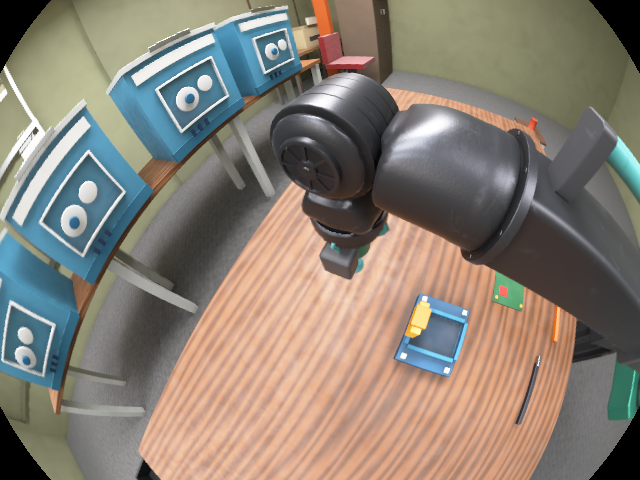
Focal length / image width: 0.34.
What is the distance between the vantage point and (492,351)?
29.2 centimetres

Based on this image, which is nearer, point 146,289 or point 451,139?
point 451,139

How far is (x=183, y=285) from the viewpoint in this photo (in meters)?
1.466

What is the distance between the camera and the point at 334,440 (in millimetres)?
273

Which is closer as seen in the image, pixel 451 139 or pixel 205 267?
pixel 451 139

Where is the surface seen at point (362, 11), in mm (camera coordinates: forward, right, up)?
(1742, 581, 3124)

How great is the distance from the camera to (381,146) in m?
0.093

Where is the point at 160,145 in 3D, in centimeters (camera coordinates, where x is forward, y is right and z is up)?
(82.8, -81.6, 48.3)

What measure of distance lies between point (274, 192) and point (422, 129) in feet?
5.808

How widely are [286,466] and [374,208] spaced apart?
0.476 m

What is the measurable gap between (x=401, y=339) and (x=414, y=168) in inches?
14.00

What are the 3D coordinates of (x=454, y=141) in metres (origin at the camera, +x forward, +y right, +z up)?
(0.072, 0.056, 0.041)

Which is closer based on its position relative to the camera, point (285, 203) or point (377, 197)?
point (377, 197)

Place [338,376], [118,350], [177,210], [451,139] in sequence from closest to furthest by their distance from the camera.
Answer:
[451,139] < [338,376] < [118,350] < [177,210]

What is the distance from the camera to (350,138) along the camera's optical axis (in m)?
0.089

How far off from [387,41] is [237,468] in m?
4.548

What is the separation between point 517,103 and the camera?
2.204 meters

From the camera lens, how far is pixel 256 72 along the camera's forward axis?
1.054m

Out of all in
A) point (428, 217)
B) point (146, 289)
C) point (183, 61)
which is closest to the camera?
point (428, 217)

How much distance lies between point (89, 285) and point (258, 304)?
99.6cm

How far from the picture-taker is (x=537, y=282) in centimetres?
8.2

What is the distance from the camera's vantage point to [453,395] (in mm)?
272
